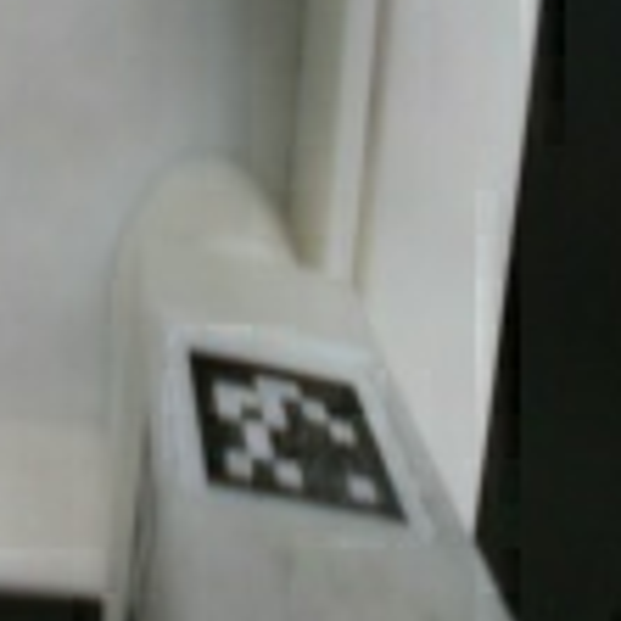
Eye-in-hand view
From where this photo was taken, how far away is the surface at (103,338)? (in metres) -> About 0.147 metres from the camera.
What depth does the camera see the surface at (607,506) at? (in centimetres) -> Looks like 17.7 centimetres.
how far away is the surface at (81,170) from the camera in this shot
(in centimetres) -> Its depth is about 14.0 centimetres.
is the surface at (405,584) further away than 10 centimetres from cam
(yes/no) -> no
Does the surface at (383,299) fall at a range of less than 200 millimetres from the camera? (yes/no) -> yes
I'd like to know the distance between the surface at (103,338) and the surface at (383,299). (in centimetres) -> 4.9 centimetres or so.
